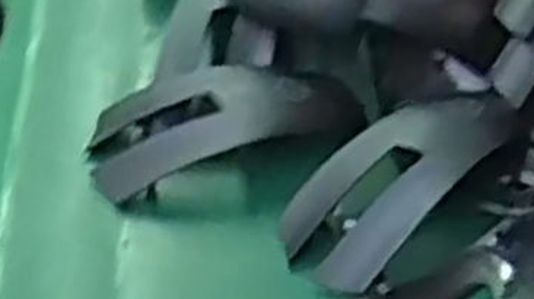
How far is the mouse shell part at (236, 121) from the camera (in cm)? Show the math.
Opposite edges: (91, 177), (351, 94)
Physical size ≈ 11.8 cm
Apparent size = √((351 − 91)² + (177 − 94)²) = 273 px
Focal length ≈ 1140 px
Distance from the camera = focal length × physical size / apparent size = 1140 × 11.8 / 273 = 49.3 cm
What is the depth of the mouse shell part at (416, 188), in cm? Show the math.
Opposite edges: (493, 93), (314, 281)
Physical size ≈ 10.7 cm
Apparent size = √((493 − 314)² + (281 − 93)²) = 260 px
Distance from the camera = focal length × physical size / apparent size = 1140 × 10.7 / 260 = 46.9 cm
